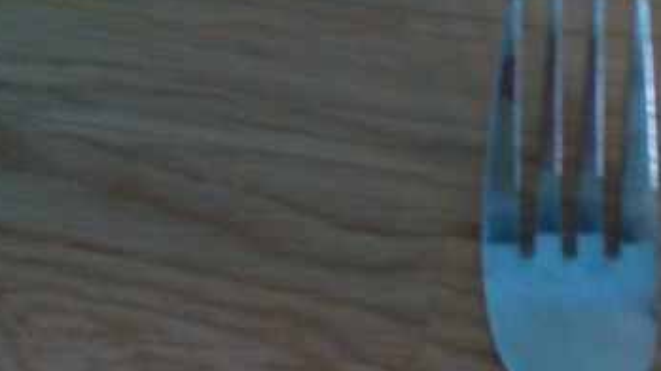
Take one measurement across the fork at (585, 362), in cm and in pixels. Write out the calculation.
Real size ≈ 2.2 cm
Edge pixels: (502, 362), (652, 362)
Apparent size = 652 − 502 = 150 px
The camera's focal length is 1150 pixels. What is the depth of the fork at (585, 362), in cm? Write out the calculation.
Depth = focal length × real size ÷ apparent size = 1150 × 2.2 ÷ 150 = 16.9 cm
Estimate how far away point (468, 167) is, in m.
0.190
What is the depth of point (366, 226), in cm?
18.8
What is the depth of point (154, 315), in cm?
18.4
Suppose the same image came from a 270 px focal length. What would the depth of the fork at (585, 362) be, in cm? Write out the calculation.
Depth = focal length × real size ÷ apparent size = 270 × 2.2 ÷ 150 = 4.0 cm
